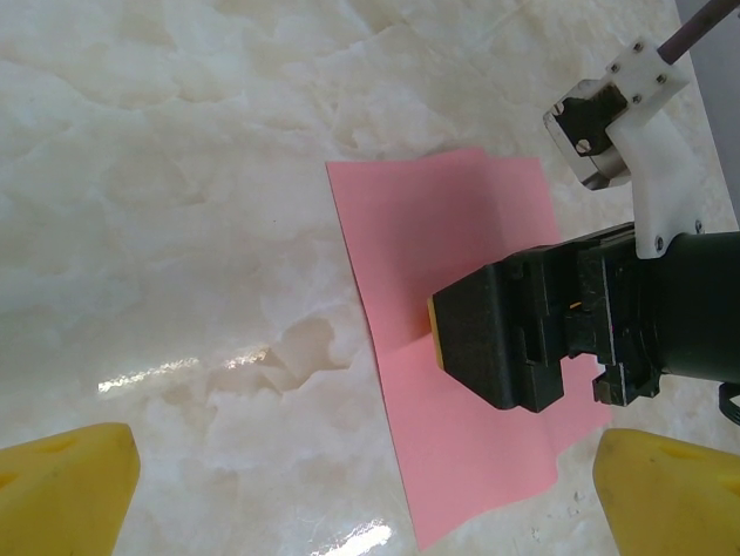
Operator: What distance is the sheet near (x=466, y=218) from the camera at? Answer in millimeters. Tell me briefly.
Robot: 272 millimeters.
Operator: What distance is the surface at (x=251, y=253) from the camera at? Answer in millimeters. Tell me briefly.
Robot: 192 millimeters.
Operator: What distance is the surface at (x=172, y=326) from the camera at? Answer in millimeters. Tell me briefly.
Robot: 169 millimeters.
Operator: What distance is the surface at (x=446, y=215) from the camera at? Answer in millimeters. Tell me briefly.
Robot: 263 millimeters.
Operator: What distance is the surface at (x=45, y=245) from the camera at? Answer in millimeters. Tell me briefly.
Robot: 150 millimeters.
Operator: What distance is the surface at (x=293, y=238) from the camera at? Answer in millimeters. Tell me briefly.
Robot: 205 millimeters.
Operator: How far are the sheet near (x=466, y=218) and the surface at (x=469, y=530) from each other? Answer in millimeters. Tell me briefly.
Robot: Looks like 167 millimeters.
